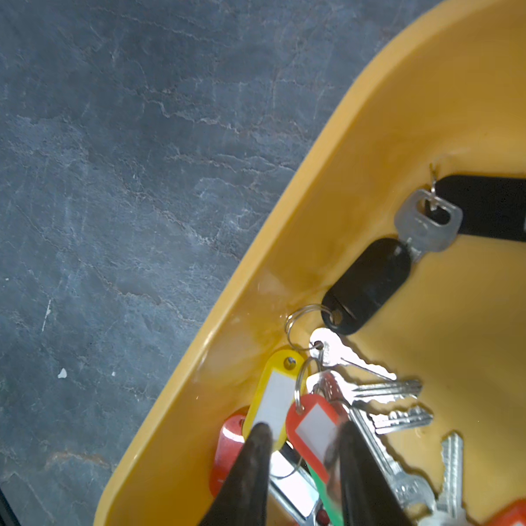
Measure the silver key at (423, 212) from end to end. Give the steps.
Physical span: about 2.5 cm
Opposite edges: (413, 193), (444, 249)
Span in the image = sqrt((444 - 413)^2 + (249 - 193)^2) = 64 px
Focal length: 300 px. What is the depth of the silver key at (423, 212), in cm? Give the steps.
Depth = focal length * physical span / span in the image = 300 * 2.5 / 64 = 11.7 cm
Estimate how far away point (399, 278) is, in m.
0.128
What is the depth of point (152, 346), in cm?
18.7
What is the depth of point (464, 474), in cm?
12.1
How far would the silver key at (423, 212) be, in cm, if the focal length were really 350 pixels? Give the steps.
Depth = focal length * physical span / span in the image = 350 * 2.5 / 64 = 13.7 cm
